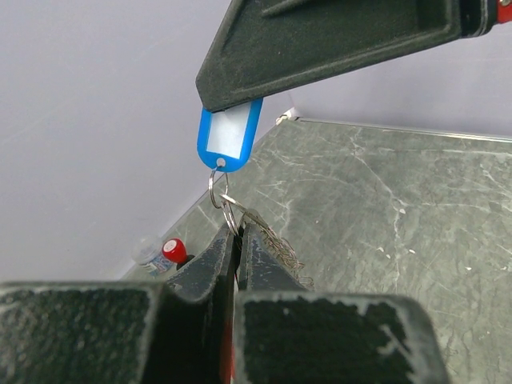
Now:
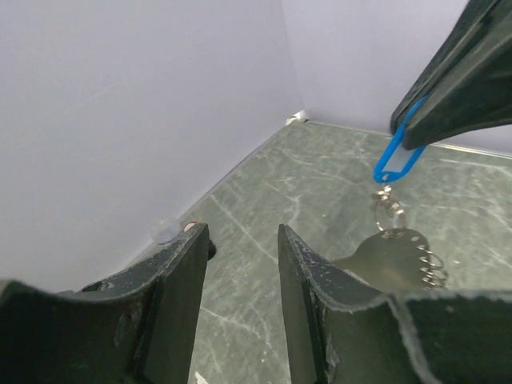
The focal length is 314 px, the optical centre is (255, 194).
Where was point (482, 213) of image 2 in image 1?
[495, 208]
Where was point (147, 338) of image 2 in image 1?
on the gripper
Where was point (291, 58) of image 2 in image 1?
hidden
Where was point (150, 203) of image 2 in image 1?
[131, 220]
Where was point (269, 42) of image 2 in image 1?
hidden
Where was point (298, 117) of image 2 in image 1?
[288, 115]
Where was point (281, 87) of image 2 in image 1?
hidden
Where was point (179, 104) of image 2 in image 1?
[154, 111]
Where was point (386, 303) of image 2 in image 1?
on the gripper
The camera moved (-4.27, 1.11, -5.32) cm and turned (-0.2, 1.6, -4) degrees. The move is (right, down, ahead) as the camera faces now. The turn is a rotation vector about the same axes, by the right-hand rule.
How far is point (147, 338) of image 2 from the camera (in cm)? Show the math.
Same point in image 1: it moves with the camera, so can't triangulate
Estimated depth ~ 6.6 cm
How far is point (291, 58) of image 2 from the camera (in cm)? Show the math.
Same point in image 1: hidden, so can't triangulate
Estimated depth ~ 81.4 cm
